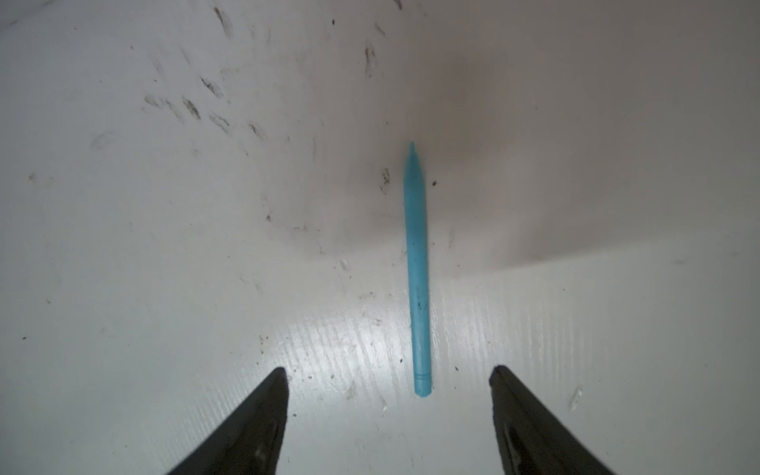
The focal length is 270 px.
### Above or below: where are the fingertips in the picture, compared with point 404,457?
Above.

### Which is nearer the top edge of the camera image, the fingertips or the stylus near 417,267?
The stylus near 417,267.

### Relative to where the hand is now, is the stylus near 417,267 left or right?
Right.

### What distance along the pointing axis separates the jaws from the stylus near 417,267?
Roughly 4 centimeters.

